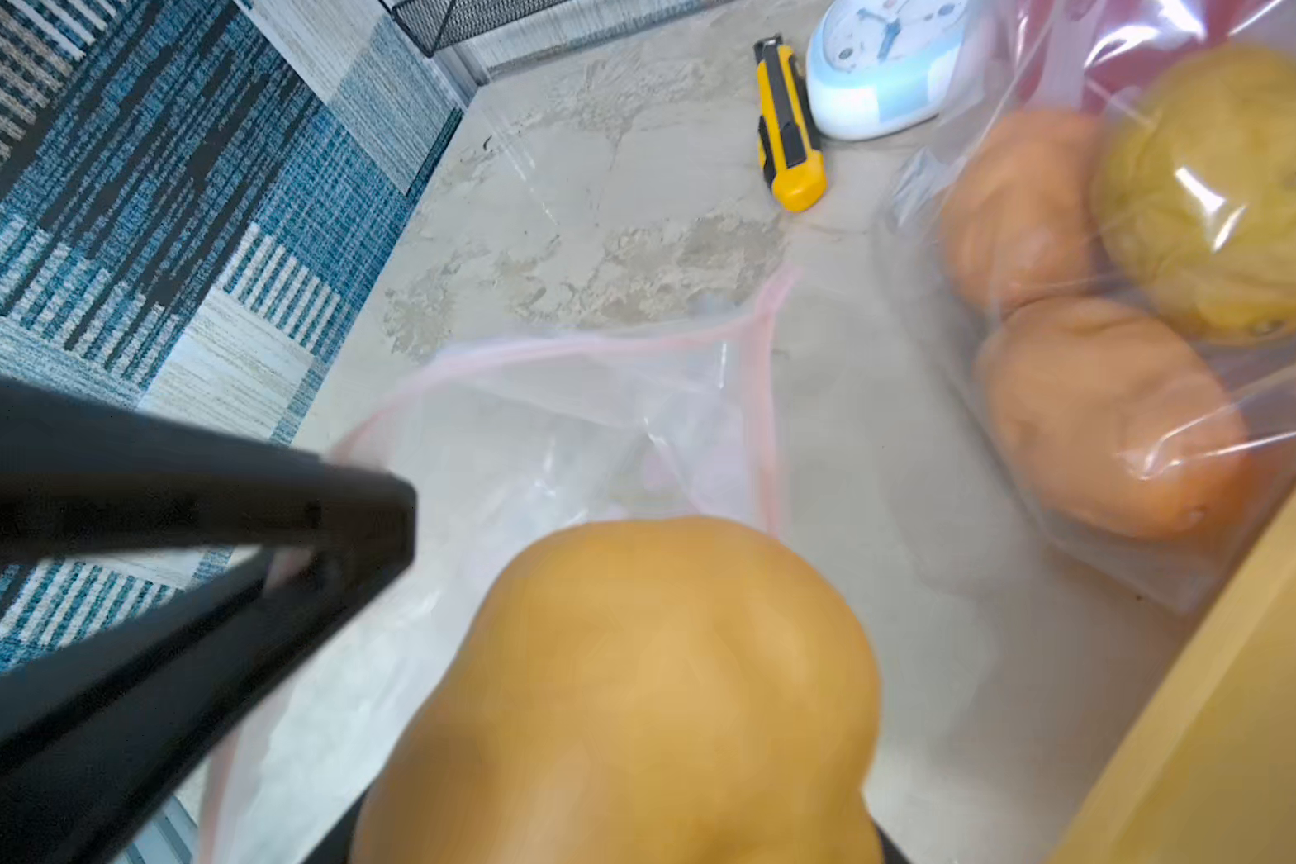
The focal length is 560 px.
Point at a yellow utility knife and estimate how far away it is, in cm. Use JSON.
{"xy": [786, 132], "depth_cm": 35.3}
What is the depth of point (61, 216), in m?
0.433
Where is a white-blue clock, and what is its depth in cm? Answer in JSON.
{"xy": [885, 43], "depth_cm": 32.4}
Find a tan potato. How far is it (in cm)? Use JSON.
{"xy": [1117, 424], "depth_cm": 17.4}
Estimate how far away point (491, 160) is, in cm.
56.4
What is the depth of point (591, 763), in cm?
6.0
